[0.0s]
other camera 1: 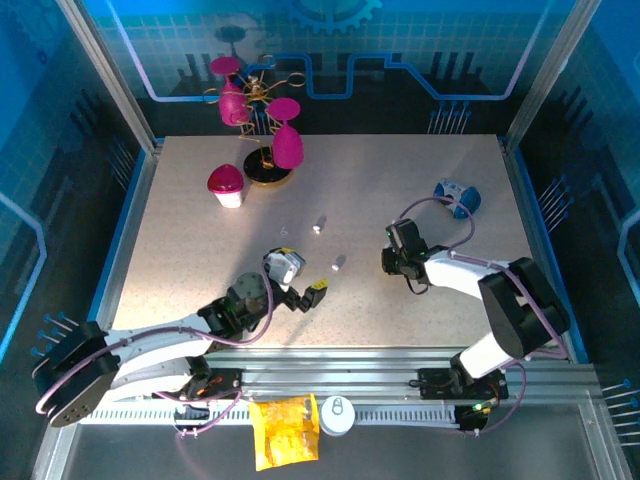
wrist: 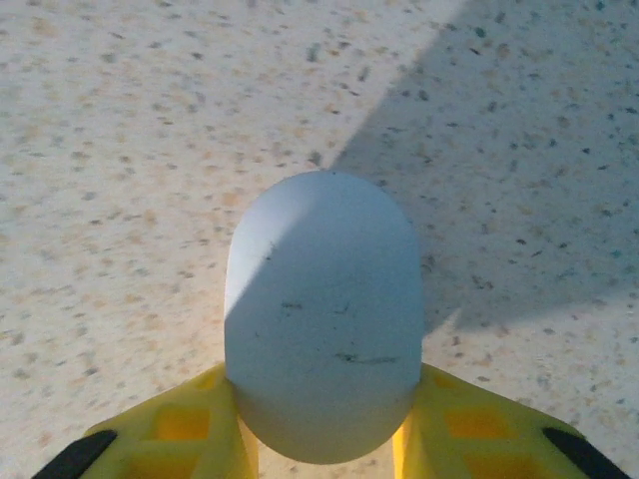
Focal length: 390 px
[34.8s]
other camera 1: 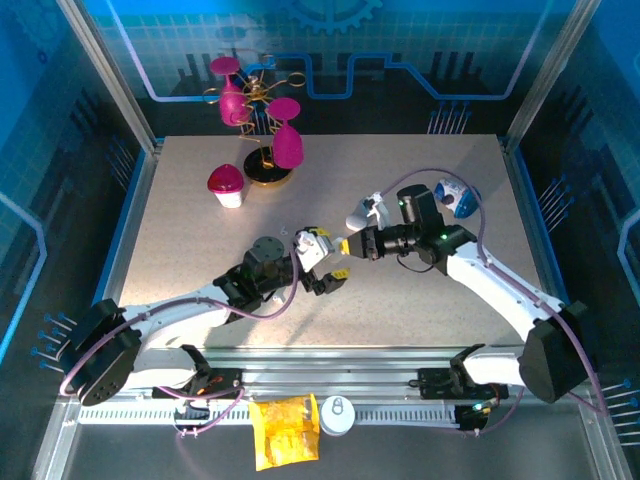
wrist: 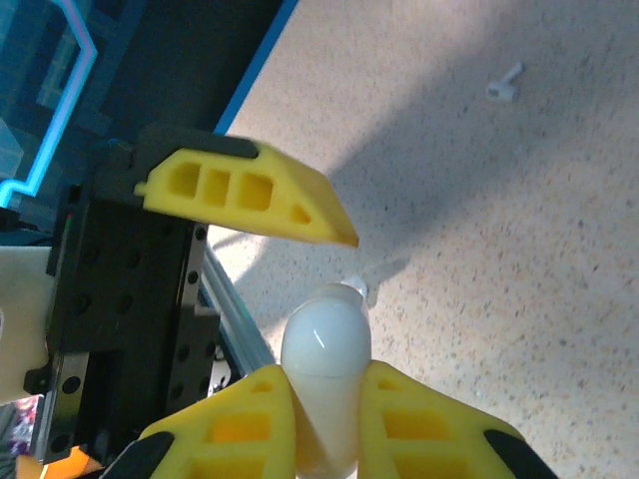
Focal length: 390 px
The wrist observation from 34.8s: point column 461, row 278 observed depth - 11.4 in
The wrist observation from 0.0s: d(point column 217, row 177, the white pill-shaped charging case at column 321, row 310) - 2.2 in
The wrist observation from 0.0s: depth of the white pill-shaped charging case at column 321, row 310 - 3.0 in
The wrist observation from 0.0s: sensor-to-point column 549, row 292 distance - 4.0 in
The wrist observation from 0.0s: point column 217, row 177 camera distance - 4.4 in
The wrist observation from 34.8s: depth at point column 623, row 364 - 8.3 in
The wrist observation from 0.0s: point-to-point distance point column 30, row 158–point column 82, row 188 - 0.8 in
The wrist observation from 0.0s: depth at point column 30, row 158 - 4.6 in
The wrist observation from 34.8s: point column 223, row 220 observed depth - 4.5 in
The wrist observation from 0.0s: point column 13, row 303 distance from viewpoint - 4.5 in
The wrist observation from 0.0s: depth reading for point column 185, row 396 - 2.9 in
